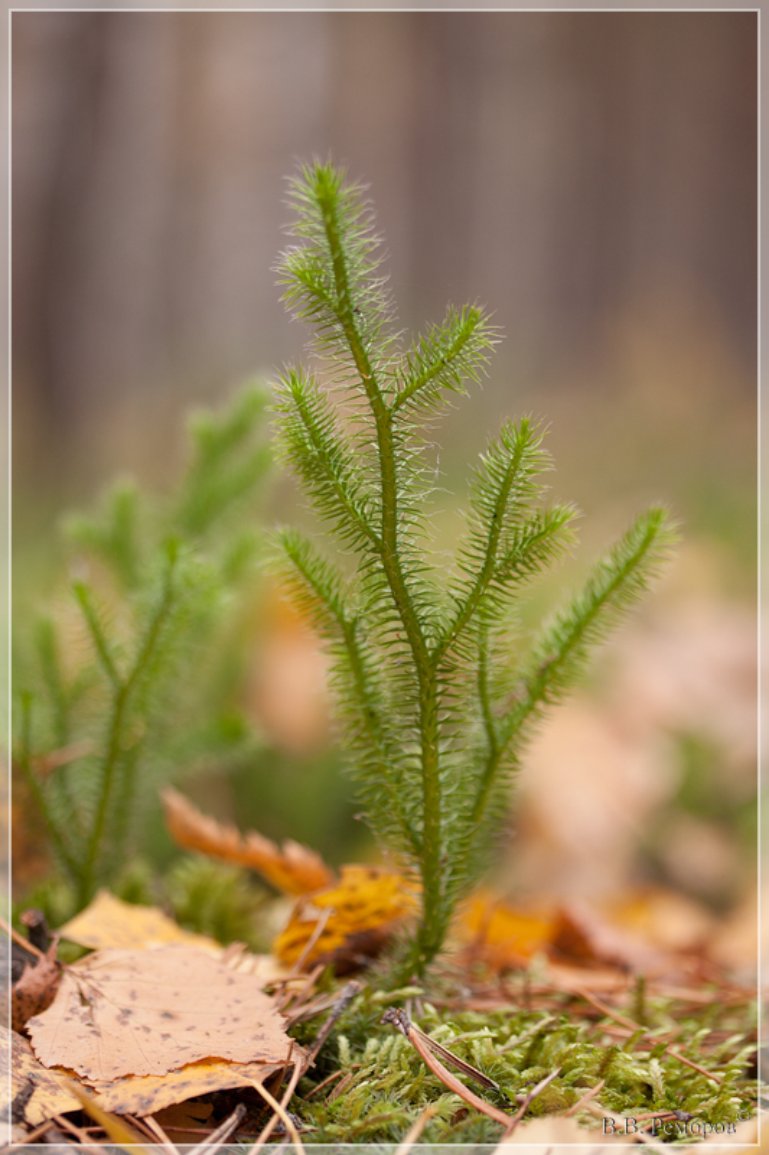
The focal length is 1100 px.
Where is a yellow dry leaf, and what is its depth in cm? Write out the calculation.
Pixel: (155, 1015)
Edge pixels: (28, 1024), (276, 1012)
Size in pixels = sqrt((276 - 28)^2 + (1024 - 1012)^2) = 248 px
Real size: about 3.3 cm
Depth = focal length * real size / size in pixels = 1100 * 3.3 / 248 = 14.6 cm
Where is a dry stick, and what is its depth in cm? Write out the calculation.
Pixel: (645, 1033)
Edge pixels: (573, 988), (722, 1082)
Size in pixels = sqrt((722 - 573)^2 + (1082 - 988)^2) = 176 px
Real size: about 2.7 cm
Depth = focal length * real size / size in pixels = 1100 * 2.7 / 176 = 16.9 cm
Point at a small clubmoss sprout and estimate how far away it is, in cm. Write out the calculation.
Pixel: (393, 591)
Edge pixels: (335, 169), (427, 966)
Size in pixels = sqrt((427 - 335)^2 + (966 - 169)^2) = 802 px
Real size: about 10.6 cm
Depth = focal length * real size / size in pixels = 1100 * 10.6 / 802 = 14.5 cm
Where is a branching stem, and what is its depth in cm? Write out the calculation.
Pixel: (119, 734)
Edge pixels: (81, 901), (173, 552)
Size in pixels = sqrt((173 - 81)^2 + (901 - 552)^2) = 361 px
Real size: about 6.1 cm
Depth = focal length * real size / size in pixels = 1100 * 6.1 / 361 = 18.6 cm
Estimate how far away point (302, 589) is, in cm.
14.8
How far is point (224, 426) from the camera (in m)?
0.230
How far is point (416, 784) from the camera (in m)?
0.153
